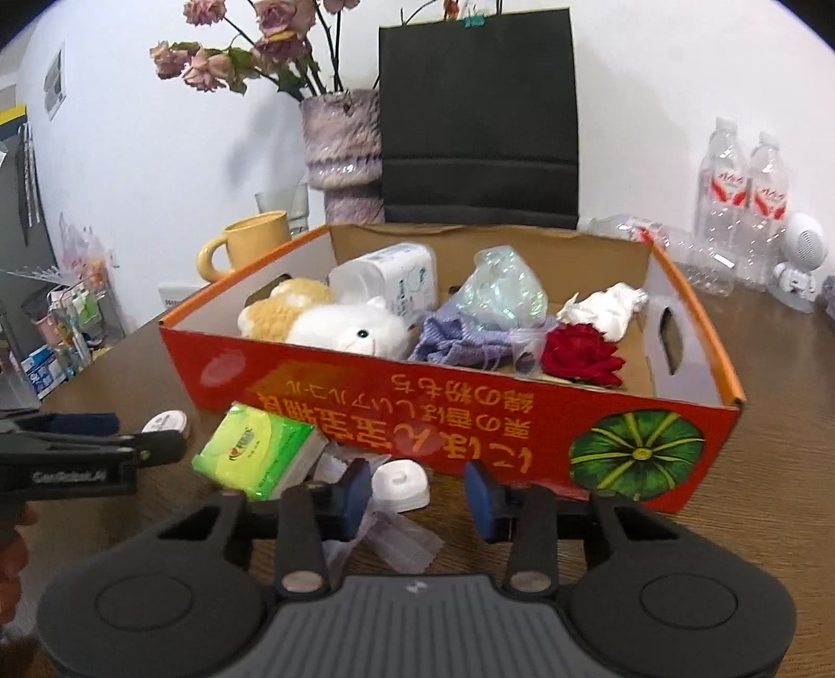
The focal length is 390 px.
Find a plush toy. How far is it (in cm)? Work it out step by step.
Pixel: (366, 328)
Endpoints: (299, 315), (408, 331)
Size in the image = √((408 − 299)² + (331 − 315)²) = 110 px
True size ≈ 7.2 cm
Depth = focal length × true size / size in the image = 390 × 7.2 / 110 = 25.5 cm
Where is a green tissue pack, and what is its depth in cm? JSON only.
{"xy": [259, 452], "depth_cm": 18.4}
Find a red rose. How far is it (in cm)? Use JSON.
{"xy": [578, 351], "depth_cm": 22.4}
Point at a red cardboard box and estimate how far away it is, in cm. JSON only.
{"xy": [645, 441], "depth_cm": 13.5}
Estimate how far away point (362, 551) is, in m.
0.161
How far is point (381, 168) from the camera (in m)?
0.463
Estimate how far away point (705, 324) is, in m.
0.161
